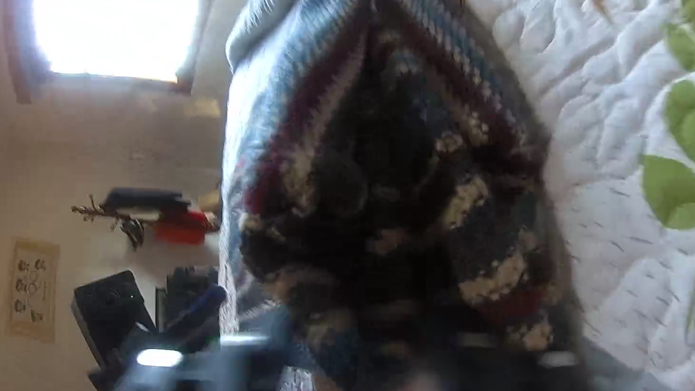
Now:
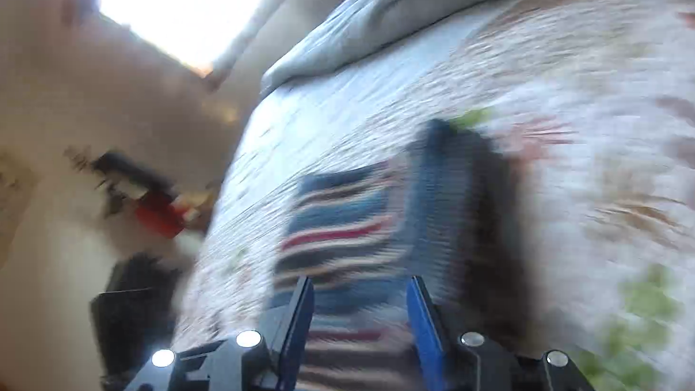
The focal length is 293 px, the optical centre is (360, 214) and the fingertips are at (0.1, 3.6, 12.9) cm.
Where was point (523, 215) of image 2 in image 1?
[482, 14]
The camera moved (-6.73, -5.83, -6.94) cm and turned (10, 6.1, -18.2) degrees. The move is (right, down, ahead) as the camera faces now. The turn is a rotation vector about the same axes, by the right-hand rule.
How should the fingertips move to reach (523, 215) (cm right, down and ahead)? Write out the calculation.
Same point in image 1: (482, 14)
Lens distortion: too large to triangulate
Depth ≈ 21.2 cm
Right of the camera ≈ 13.2 cm
Down from the camera ≈ 0.1 cm
Offset = (right, down, depth) - fingertips = (13.2, 0.1, 21.2) - (0.1, 3.6, 12.9) = (13.1, -3.5, 8.3) cm
Would closing now pinch that exact spot? no
